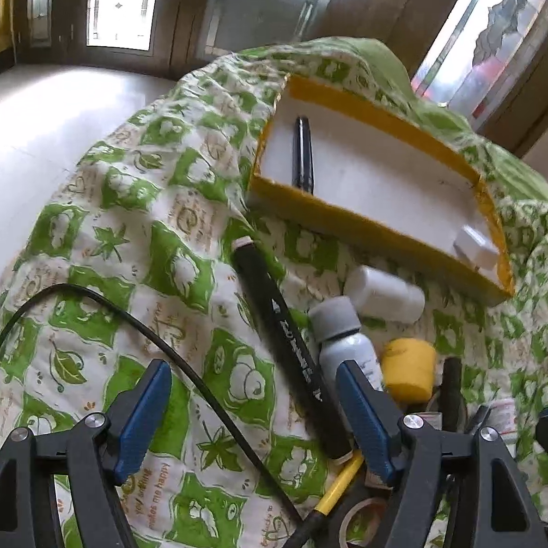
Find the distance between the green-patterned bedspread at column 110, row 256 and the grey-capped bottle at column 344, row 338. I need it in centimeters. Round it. 14 centimeters.
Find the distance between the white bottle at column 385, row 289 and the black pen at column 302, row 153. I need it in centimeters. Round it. 14 centimeters.
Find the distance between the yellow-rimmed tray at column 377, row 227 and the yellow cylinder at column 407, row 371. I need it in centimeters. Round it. 10 centimeters.
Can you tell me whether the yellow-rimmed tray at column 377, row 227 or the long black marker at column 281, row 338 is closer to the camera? The long black marker.
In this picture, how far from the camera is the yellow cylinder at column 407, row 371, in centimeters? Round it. 15 centimeters.
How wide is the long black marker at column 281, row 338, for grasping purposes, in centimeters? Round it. 2 centimeters.
